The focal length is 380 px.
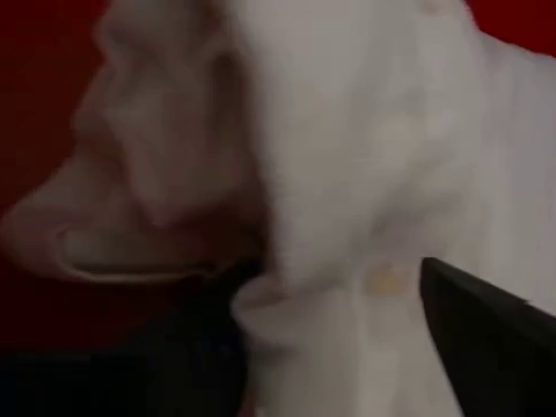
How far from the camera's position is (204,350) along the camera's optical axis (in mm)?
65

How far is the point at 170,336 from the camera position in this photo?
0.211 ft

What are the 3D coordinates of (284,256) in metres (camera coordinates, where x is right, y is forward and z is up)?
(0.002, 0.088, -0.011)

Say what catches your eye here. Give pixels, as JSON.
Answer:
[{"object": "white garment", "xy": [382, 151]}]

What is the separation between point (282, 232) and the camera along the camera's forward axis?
0.289ft

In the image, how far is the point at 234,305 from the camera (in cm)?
8.0

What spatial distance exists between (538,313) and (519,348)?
0.01 m

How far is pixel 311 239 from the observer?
0.09m

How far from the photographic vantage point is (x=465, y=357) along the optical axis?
0.08 meters

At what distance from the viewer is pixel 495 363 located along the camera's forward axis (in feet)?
0.22

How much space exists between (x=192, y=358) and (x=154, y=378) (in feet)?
0.04

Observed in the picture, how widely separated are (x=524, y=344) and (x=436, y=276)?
33 mm

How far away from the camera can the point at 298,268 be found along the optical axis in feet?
0.29

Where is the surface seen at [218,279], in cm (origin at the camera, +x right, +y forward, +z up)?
(-1.4, 9.0, -1.7)
